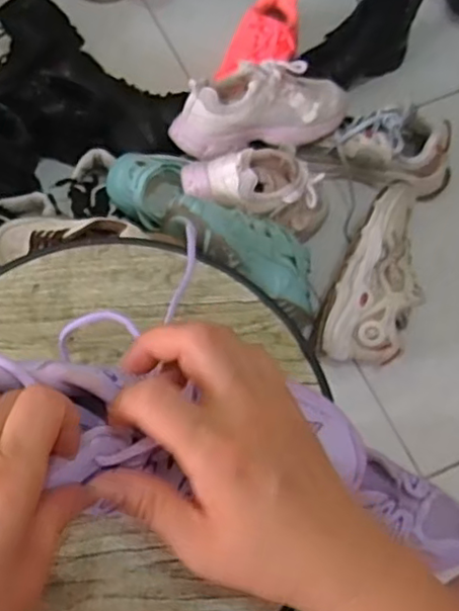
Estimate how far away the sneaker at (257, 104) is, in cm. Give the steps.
Edges: (172, 122), (347, 99)
Physical size parallel to the image plane ≈ 23.7 cm
Apparent size = √((347 - 172)² + (122 - 99)²) = 177 px
Focal length ≈ 650 px
Depth = focal length · physical size / apparent size = 650 · 23.7 / 177 = 87.0 cm
